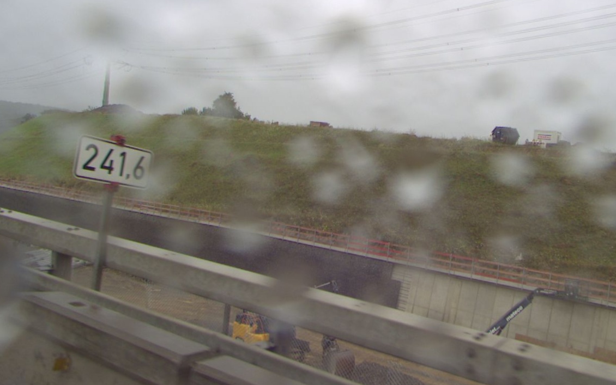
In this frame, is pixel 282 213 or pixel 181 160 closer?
pixel 181 160

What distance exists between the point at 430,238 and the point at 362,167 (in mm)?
16778

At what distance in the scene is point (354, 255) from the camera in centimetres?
4448

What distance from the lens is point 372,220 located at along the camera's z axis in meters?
49.2

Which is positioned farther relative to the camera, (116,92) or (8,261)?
(8,261)

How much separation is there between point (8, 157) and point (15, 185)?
0.16m

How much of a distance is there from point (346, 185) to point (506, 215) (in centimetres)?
1812

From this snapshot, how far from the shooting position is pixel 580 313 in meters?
33.1

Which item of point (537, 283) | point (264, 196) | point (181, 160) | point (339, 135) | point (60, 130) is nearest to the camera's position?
point (60, 130)

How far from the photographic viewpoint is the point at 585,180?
44.9 meters

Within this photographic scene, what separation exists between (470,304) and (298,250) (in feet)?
54.6

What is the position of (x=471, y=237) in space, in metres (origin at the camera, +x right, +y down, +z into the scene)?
(13.57, 3.58, 43.29)

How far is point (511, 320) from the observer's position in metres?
35.7

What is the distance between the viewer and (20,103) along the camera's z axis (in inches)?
124

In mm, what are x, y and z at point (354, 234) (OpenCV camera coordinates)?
(4334, 3753, 49403)

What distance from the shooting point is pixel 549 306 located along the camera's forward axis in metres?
34.4

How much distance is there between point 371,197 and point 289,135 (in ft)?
98.6

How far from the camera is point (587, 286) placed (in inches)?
1288

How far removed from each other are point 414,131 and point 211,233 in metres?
66.2

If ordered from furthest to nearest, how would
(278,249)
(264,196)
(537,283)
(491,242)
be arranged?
(264,196)
(278,249)
(491,242)
(537,283)

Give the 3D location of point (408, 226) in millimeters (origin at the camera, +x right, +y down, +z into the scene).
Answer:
(8969, 2917, 47079)

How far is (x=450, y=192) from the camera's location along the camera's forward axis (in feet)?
163

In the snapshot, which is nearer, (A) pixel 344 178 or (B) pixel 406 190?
(B) pixel 406 190
